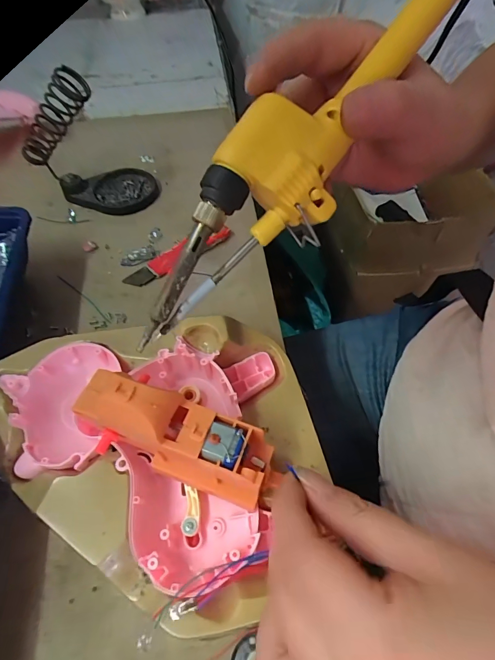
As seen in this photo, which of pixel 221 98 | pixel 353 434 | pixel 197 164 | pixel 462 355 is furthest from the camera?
pixel 221 98

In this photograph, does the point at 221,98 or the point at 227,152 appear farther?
the point at 221,98

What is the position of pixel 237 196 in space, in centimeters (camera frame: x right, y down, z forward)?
(-0.4, -5.4, 15.0)

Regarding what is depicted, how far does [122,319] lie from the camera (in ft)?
0.991

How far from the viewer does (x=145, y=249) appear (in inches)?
13.58

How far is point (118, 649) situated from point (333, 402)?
23.5 cm

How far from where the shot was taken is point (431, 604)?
0.361 feet

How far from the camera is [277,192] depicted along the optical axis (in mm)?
146

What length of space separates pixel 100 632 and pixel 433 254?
750mm

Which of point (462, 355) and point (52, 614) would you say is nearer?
point (52, 614)

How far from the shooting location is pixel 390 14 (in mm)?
885

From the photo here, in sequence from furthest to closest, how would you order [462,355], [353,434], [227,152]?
[353,434], [462,355], [227,152]

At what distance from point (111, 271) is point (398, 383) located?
0.265 m

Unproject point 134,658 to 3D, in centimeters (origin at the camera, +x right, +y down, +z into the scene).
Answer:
(-5.7, 16.6, 18.7)

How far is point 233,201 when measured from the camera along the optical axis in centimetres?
15.1

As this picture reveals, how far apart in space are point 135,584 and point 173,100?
57.9 centimetres

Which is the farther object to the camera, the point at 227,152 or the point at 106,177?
the point at 106,177

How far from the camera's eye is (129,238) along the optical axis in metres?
0.361

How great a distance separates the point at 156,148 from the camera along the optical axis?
433 millimetres

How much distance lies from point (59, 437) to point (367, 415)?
24.9cm

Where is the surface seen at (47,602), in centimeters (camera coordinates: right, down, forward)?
(-10.7, 14.6, 19.9)

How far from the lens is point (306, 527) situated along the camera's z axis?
132 mm

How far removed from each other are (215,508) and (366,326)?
0.262 metres
